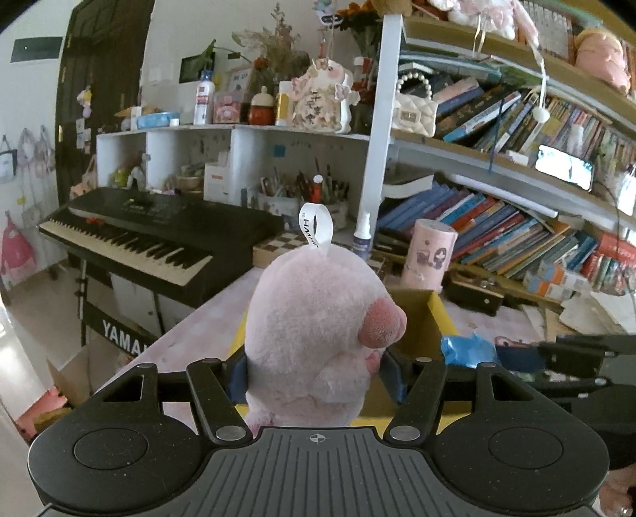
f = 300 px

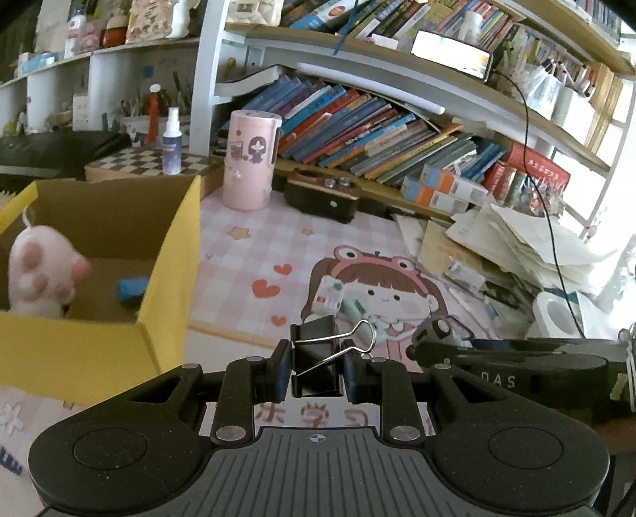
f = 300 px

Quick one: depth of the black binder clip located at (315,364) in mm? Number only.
125
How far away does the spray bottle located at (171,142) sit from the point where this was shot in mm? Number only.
416
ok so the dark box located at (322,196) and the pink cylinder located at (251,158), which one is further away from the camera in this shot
dark box
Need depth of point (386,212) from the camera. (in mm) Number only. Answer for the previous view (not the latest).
754
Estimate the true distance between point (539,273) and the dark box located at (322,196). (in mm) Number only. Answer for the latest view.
396
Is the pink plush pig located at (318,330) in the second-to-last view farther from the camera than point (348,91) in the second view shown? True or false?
False
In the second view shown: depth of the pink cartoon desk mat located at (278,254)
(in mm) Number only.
415
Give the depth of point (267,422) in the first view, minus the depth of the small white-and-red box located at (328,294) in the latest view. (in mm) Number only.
-233
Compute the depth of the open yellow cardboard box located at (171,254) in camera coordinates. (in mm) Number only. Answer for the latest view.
202
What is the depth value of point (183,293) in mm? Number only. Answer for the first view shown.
535
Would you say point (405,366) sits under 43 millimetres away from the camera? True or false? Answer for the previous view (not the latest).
False
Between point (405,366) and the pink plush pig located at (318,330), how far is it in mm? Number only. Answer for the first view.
34
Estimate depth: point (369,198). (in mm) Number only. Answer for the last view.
593
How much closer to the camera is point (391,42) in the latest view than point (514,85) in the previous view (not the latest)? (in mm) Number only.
63
